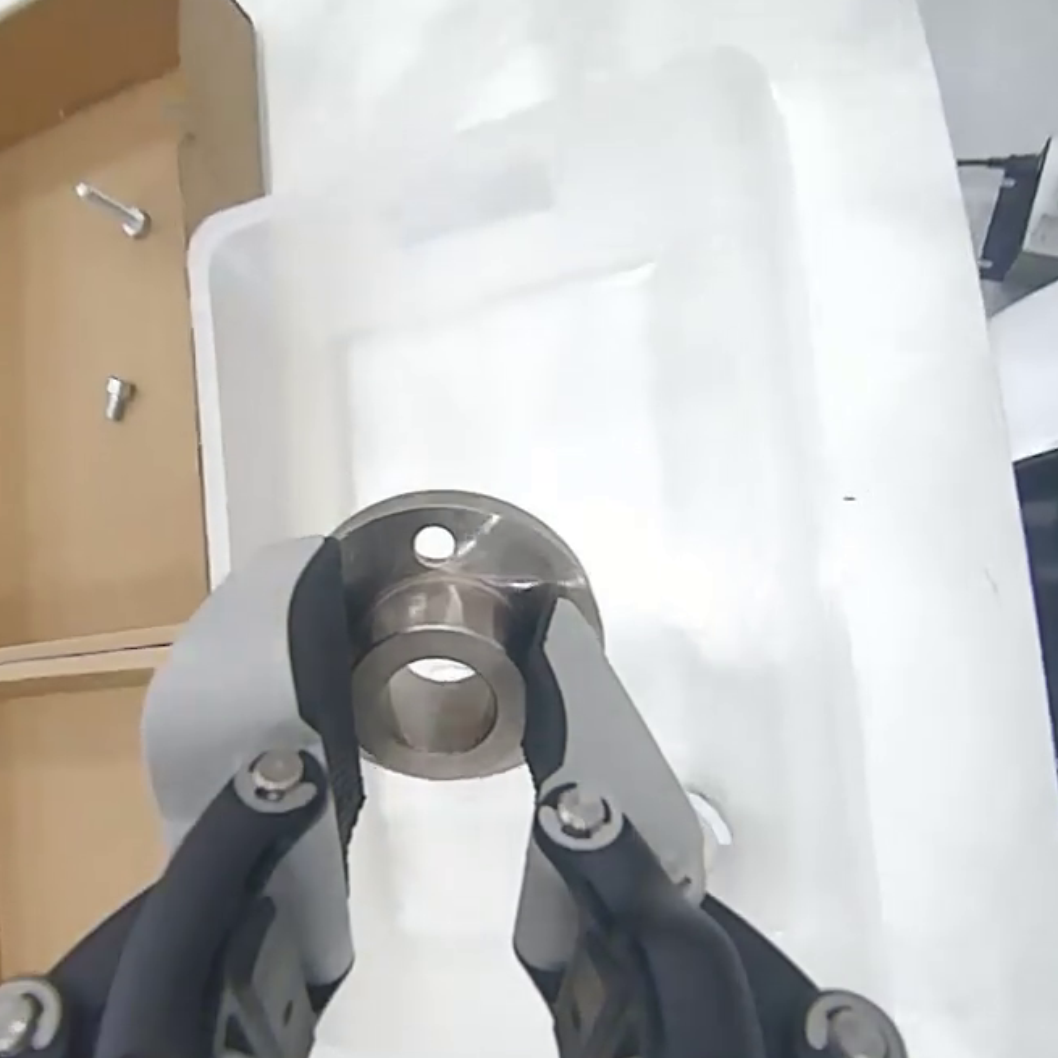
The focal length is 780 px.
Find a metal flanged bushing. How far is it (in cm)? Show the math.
Location: (449, 579)
Endpoints: (459, 494), (487, 773)
Apparent size = sqrt((487 - 459)^2 + (773 - 494)^2) = 280 px
Real size ≈ 4.8 cm
Depth = focal length * real size / apparent size = 780 * 4.8 / 280 = 13.4 cm
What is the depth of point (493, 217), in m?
0.281
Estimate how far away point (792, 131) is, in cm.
29.5
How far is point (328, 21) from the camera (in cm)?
37.0
